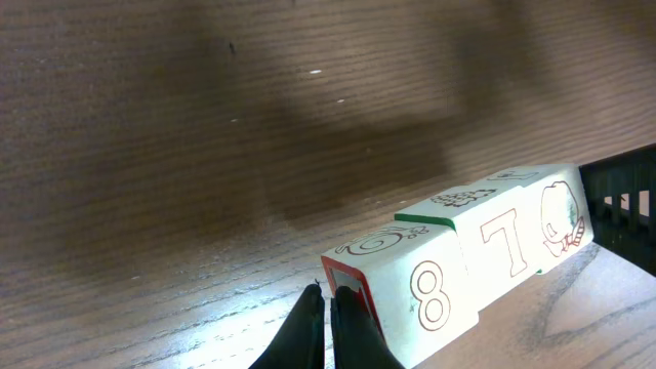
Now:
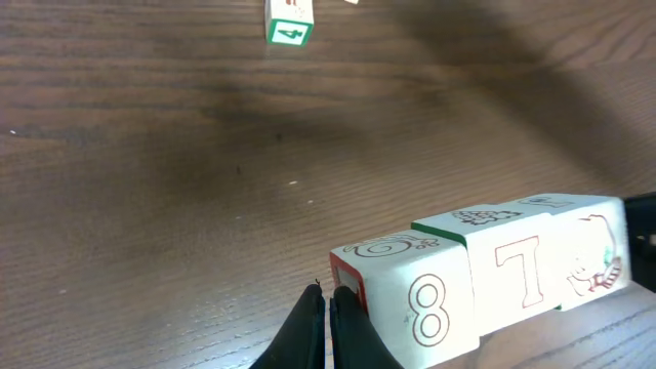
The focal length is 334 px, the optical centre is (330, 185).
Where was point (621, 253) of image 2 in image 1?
moved
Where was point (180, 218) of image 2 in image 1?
[143, 119]
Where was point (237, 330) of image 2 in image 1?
[237, 283]
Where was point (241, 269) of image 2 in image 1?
[240, 197]
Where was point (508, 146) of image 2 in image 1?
[608, 38]
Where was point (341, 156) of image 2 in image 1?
[385, 36]
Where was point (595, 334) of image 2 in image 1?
out of view
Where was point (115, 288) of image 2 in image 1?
[45, 223]
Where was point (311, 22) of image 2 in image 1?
out of view
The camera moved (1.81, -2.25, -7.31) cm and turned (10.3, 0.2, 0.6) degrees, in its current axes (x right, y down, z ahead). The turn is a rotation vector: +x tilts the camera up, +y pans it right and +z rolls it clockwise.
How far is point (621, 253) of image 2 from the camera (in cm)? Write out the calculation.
Match in image 1: it moved, so can't triangulate
Estimated depth ≈ 10.8 cm
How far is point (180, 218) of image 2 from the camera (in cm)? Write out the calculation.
Match in image 1: (143, 119)
Lens distortion: small
Corrected for the turn = (143, 119) rotated by (-10.3, -0.2, -0.6) degrees = (145, 182)
Disparity in y = 182 - 218 = -36 px
Pixels from centre = 182 - 185 = -3 px
Depth = (focal length · move down - pixels from centre · move ahead) / disparity = (334 · (-2.25) - (-3) · (-7.31)) / (-36) = (-751.5 - 21.93) / (-36) = -773.43 / (-36) = 21.5 cm
